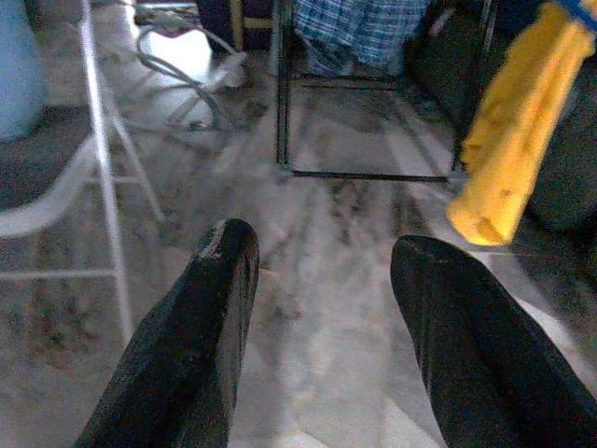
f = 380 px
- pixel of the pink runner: not in view
- pixel (266, 174) to the dark rack at (284, 103) dist (metres): 0.229
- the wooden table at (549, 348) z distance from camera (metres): not visible
